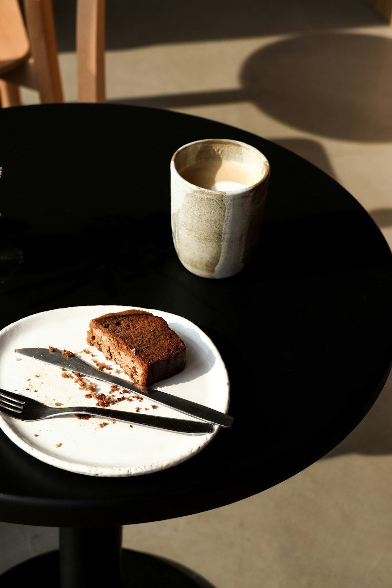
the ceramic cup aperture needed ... 8.8 centimeters.
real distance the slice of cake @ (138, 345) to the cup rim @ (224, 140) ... 24.6 centimeters.
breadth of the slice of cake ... 5.5 centimeters.
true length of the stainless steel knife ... 18.9 centimeters.
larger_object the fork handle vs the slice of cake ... The fork handle.
